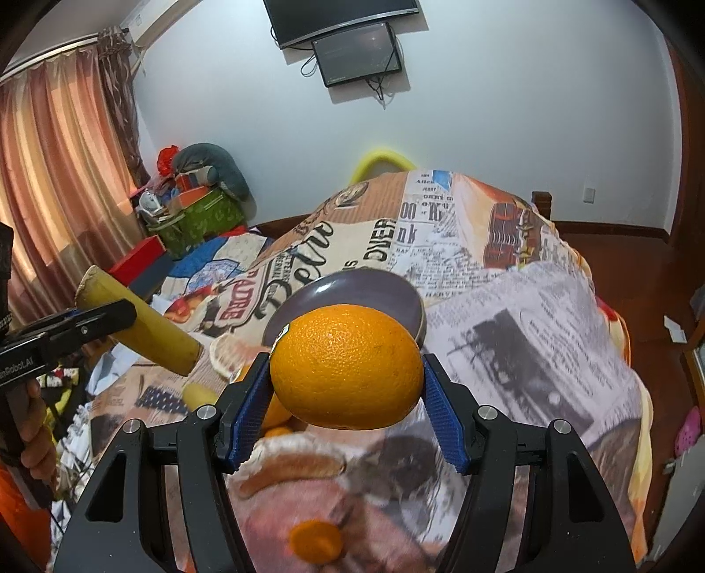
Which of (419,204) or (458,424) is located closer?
(458,424)

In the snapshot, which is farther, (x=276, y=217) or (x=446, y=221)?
(x=276, y=217)

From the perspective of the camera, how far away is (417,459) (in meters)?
0.179

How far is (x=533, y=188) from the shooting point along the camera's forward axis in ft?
3.827

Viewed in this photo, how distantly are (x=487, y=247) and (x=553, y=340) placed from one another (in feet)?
0.671

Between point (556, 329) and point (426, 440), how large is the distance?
197mm

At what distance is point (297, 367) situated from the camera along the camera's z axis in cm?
8.9

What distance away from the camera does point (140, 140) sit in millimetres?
1450

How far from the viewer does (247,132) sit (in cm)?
139.3

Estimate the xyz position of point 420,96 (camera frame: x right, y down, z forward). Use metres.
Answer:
(0.377, -0.968, 1.056)

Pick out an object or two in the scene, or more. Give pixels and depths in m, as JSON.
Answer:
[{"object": "bed", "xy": [507, 309], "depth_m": 0.279}, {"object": "purple plate", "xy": [379, 287], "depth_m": 0.350}, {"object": "orange", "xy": [346, 366], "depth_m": 0.085}]

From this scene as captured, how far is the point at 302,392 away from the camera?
8.7 centimetres

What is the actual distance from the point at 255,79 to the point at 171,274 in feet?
3.897

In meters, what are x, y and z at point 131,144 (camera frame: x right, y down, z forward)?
(-1.613, -1.124, 1.357)

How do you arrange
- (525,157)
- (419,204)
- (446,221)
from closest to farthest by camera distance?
(446,221)
(419,204)
(525,157)

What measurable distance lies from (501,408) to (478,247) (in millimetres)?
278

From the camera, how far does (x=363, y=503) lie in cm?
16.0

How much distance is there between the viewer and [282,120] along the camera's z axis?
51.52 inches
